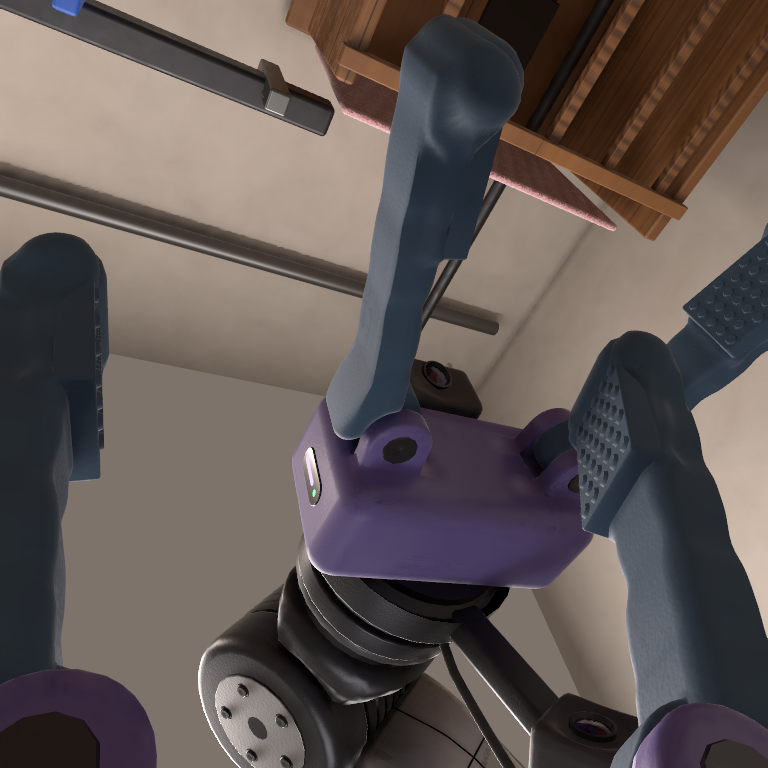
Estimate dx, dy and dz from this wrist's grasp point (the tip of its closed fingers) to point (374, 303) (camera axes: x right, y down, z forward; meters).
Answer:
(0.003, -0.009, 0.009)

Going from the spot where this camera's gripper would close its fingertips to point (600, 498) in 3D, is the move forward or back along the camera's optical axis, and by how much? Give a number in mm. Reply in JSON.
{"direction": "back", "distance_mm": 21}

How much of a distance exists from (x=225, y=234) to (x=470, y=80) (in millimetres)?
2916

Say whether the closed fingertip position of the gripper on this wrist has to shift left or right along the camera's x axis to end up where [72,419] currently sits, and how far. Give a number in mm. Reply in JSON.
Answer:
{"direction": "left", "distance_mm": 42}

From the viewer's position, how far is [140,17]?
7.403 ft

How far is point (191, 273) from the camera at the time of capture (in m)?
2.943

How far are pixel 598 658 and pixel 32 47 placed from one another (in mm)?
3239

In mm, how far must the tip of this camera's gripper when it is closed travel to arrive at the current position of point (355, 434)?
32

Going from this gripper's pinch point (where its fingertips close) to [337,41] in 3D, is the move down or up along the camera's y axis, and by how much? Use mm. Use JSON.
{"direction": "up", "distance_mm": 895}

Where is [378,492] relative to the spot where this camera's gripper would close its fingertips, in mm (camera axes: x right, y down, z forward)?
(3, 36, 25)

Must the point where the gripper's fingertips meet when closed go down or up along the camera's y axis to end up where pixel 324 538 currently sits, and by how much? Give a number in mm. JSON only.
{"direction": "down", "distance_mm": 49}

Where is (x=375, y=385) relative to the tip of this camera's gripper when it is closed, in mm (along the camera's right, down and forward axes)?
(3, 9, 14)

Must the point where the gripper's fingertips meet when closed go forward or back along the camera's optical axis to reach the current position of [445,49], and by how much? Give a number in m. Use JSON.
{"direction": "back", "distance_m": 0.026}

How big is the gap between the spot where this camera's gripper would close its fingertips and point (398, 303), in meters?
0.012

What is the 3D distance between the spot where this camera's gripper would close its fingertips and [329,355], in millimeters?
3328

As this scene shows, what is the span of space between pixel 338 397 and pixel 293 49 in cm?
263.8

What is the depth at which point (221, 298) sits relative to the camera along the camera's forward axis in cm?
306.5

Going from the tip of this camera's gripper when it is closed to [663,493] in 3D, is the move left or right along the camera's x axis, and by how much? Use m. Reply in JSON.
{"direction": "right", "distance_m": 0.050}

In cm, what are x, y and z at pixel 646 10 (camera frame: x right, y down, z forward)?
(99.2, -141.2, 239.7)

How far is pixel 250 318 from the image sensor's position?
317.7cm
